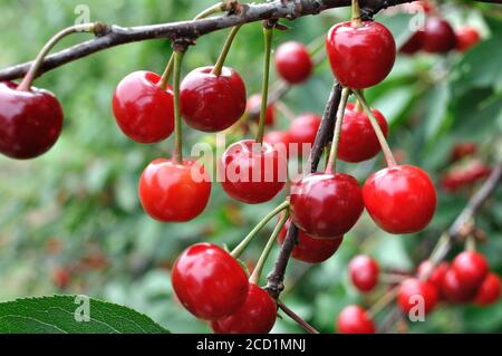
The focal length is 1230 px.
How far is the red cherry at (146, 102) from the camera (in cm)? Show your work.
Endpoints: (142, 70), (142, 143)
True span ≈ 2.1 cm
Span in pixels = 143 − 70 = 73 px
Distance = focal length × true span / span in pixels = 1230 × 2.1 / 73 = 35.4 cm
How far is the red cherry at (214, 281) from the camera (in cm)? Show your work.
Endpoints: (171, 281), (248, 281)
True span ≈ 2.1 cm
Span in pixels = 248 − 171 = 77 px
Distance = focal length × true span / span in pixels = 1230 × 2.1 / 77 = 33.5 cm
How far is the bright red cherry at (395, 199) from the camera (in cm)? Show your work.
Endpoints: (362, 198), (437, 198)
True span ≈ 2.0 cm
Span in pixels = 437 − 362 = 75 px
Distance = focal length × true span / span in pixels = 1230 × 2.0 / 75 = 32.8 cm
